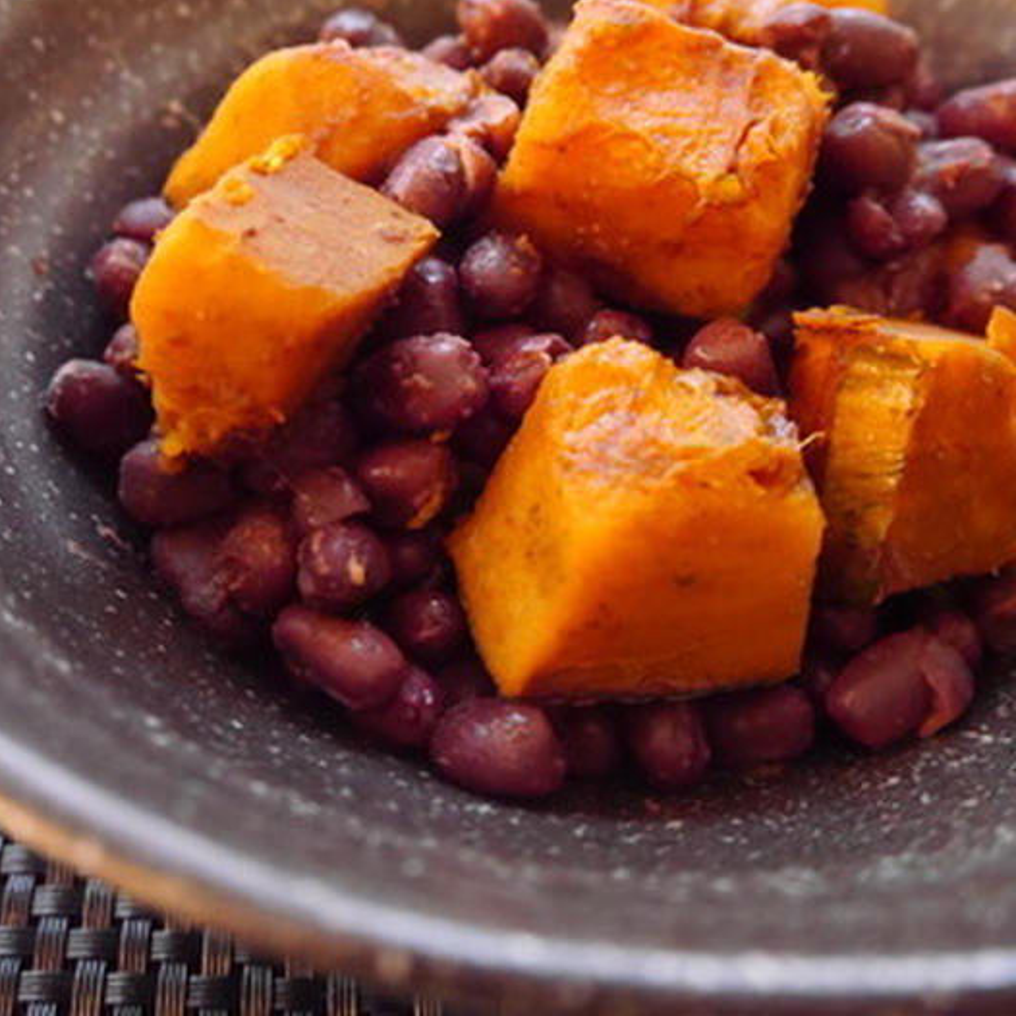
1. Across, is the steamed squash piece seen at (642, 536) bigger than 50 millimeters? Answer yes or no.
no
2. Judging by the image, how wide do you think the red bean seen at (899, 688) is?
8 millimeters
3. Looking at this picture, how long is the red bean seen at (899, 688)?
11 millimeters
